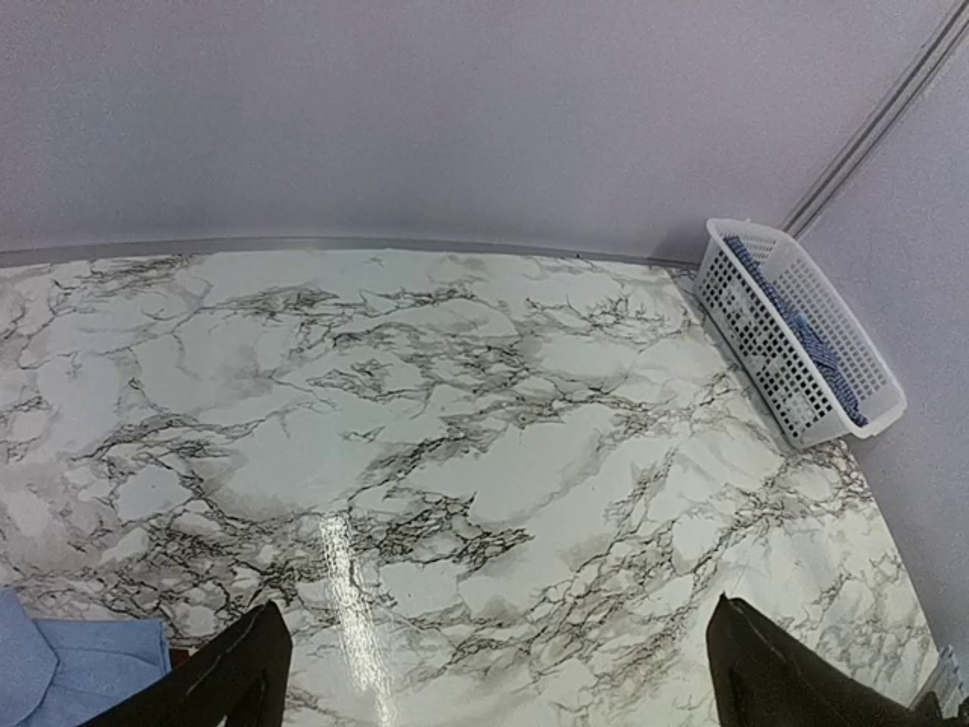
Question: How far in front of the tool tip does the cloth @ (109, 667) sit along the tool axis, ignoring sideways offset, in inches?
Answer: about 1.7 in

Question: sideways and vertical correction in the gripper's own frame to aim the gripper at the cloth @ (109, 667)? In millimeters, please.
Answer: left by 210 mm / down by 137 mm

